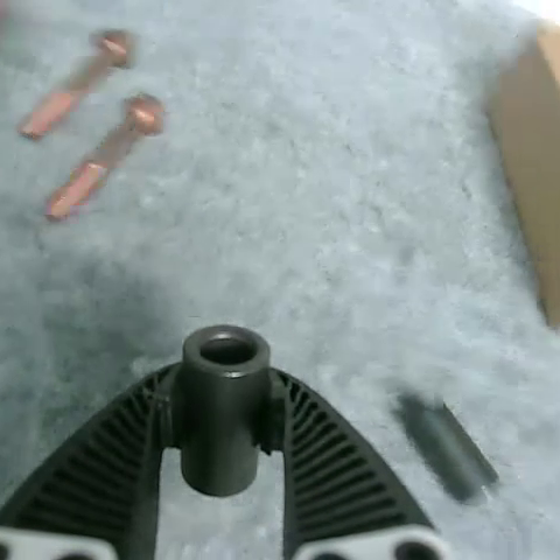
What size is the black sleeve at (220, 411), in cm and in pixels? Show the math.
Physical size: about 3.9 cm
Endpoints: (216, 496), (225, 325)
Size in pixels = sqrt((225 - 216)^2 + (496 - 325)^2) = 171 px
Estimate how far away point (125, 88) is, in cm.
26.6
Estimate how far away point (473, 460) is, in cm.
18.9
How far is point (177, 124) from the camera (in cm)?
26.1
